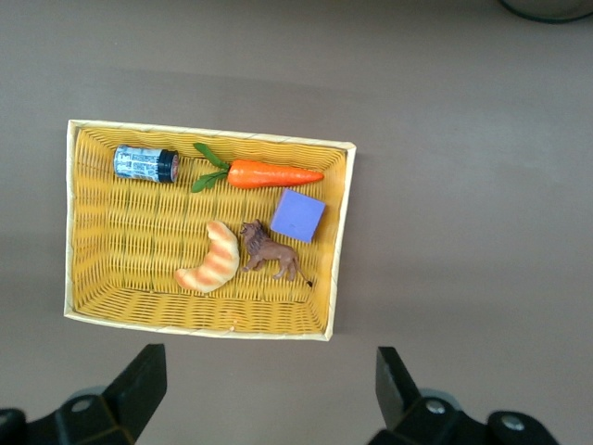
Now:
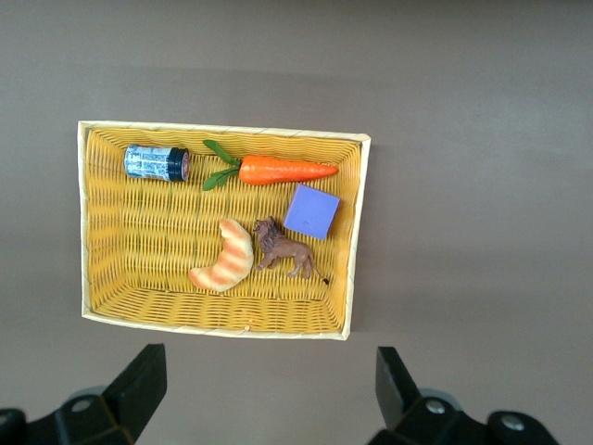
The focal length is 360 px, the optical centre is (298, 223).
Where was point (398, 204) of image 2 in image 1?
[380, 210]
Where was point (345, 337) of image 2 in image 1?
[327, 338]
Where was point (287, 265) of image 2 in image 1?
[272, 267]
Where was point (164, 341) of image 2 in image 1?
[147, 342]
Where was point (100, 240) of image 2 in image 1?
[85, 239]
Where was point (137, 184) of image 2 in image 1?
[125, 184]
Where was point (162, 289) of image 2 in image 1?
[147, 290]
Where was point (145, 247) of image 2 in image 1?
[131, 247]
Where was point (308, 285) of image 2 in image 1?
[292, 287]
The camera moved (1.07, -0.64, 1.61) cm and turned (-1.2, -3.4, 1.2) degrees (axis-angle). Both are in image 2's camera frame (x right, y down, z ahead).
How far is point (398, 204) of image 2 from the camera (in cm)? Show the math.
Match in image 1: (380, 210)
Lens distortion: small
Without the rotation = (380, 210) rotated by (1.2, 3.4, -1.2) degrees = (403, 200)
Parallax in x = 403 - 398 = 5 px, too small to triangulate
Estimated depth ≈ 55.5 cm
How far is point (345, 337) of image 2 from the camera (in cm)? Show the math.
Match in image 1: (327, 338)
Lens distortion: small
Without the rotation = (327, 338) rotated by (1.2, 3.4, -1.2) degrees = (351, 330)
Parallax in y = 330 - 337 = -7 px, too small to triangulate
Estimated depth ≈ 51.2 cm
